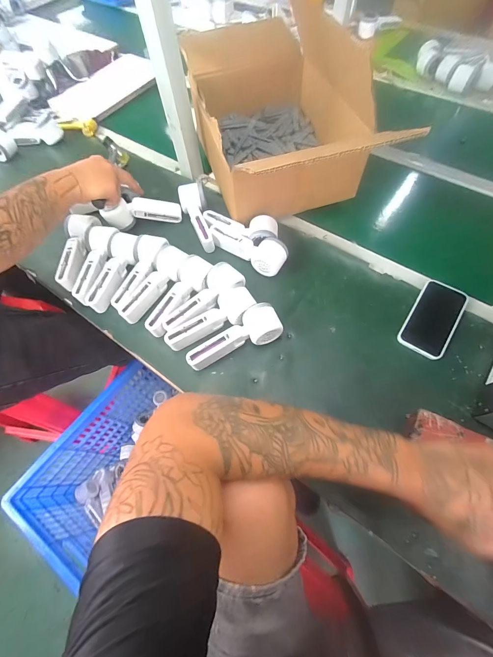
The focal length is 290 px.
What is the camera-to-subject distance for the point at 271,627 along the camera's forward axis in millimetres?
342

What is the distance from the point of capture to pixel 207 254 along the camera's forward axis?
613 mm

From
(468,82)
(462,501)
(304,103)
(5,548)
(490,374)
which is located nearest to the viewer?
(462,501)

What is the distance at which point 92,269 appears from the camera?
555 millimetres

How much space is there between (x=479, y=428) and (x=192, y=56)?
3.158 feet

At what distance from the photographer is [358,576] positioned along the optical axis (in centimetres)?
90.1

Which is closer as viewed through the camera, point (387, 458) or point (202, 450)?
point (202, 450)

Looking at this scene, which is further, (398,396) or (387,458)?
(398,396)

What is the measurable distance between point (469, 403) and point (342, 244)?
1.190ft

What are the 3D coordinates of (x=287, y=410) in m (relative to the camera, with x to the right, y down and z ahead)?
(0.043, 0.087, 0.304)

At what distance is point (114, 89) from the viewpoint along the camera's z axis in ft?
3.069

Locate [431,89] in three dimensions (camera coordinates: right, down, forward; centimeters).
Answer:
(57.1, -73.9, 89.0)

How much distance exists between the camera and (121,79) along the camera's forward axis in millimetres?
948

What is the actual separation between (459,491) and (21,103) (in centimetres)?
133.0

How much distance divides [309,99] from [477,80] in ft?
1.827

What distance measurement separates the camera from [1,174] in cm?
77.2

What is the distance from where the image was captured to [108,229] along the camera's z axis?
1.923 ft

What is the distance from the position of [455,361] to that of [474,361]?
0.100ft

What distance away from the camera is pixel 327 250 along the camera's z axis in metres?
0.595

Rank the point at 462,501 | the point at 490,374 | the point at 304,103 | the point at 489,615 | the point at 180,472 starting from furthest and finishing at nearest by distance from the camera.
the point at 304,103 → the point at 490,374 → the point at 489,615 → the point at 462,501 → the point at 180,472

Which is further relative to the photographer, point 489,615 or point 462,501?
point 489,615

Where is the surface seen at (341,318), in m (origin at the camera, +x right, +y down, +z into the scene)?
(0.174, -0.018, 0.527)

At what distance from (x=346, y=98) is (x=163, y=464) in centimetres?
69.1
